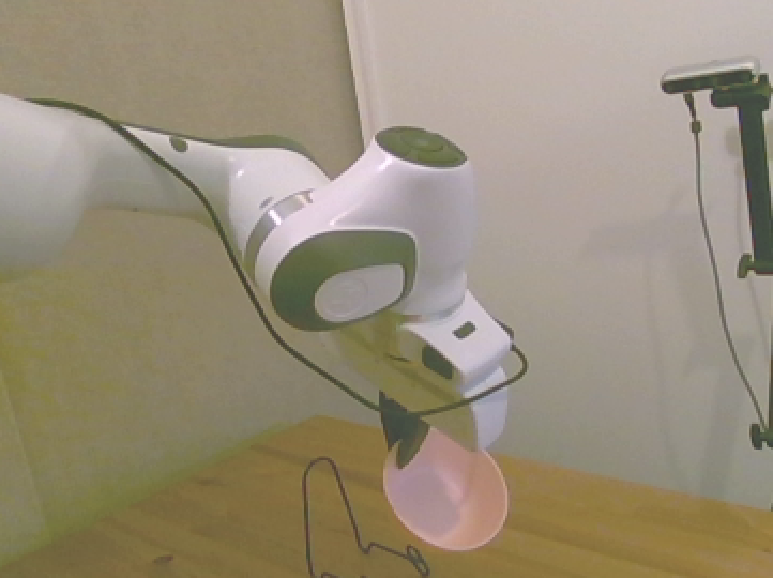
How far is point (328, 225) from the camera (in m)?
0.58
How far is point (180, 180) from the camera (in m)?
0.61
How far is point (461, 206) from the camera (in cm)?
62.0
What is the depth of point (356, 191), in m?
0.59
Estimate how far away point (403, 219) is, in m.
0.60
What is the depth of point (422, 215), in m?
0.60
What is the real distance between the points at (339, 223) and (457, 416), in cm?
21.5
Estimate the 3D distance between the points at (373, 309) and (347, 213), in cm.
7.4
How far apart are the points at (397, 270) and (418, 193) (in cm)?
5.7
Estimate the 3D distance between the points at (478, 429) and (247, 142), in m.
0.29
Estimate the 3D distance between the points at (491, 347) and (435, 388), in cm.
7.0
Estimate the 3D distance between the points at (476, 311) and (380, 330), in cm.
8.2
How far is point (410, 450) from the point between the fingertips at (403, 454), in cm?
2.1
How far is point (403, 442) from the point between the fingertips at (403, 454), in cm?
3.7
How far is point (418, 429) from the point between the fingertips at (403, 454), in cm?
5.2
